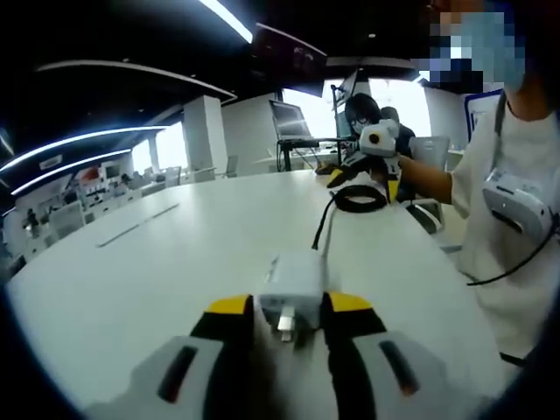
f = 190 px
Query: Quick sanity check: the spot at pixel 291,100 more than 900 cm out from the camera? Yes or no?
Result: No.
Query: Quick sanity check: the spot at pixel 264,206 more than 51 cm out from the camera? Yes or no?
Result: No.
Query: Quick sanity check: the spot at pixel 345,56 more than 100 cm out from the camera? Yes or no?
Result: Yes.
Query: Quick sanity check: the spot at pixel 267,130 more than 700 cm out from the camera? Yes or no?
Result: No.
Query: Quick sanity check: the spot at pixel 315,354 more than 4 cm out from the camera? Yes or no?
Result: Yes.
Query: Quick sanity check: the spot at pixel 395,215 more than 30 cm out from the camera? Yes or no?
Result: No.
